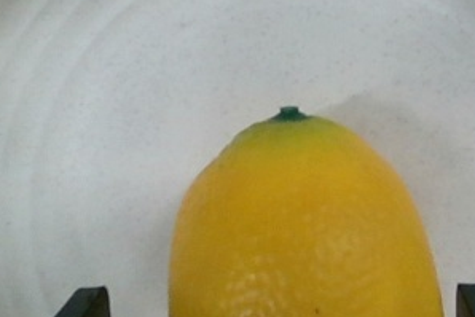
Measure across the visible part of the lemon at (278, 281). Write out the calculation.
Physical span: about 5.7 cm
Edge pixels: (169, 281), (437, 281)
Apparent span = 437 - 169 = 268 px
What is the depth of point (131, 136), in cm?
17.3
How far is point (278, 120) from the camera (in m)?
0.140
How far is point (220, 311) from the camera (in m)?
0.118
